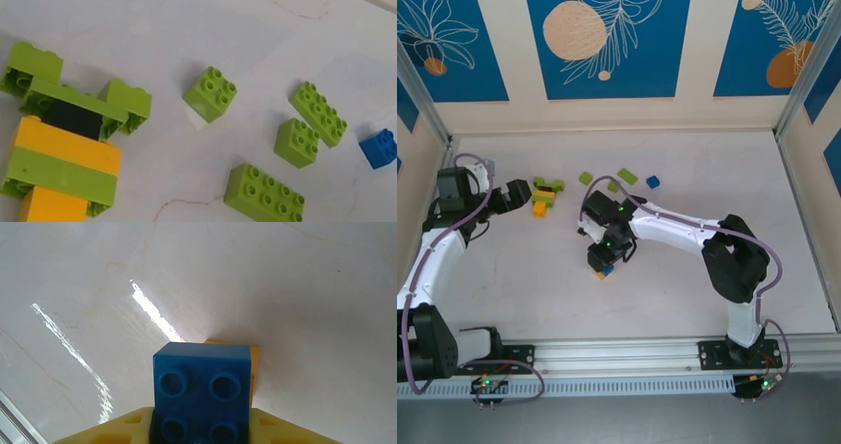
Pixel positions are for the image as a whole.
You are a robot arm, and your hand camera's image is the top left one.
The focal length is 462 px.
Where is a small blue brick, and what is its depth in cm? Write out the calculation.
Position in the image: (381, 148)
Opposite edges: (372, 133), (389, 162)
Size in the image = √((389 − 372)² + (162 − 133)²) = 34 px
Actual size ≈ 3.4 cm
Distance = focal length × actual size / size in the image = 462 × 3.4 / 34 = 46.2 cm
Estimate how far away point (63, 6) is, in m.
0.340
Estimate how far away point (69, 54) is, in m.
0.329
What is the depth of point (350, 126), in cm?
47.4
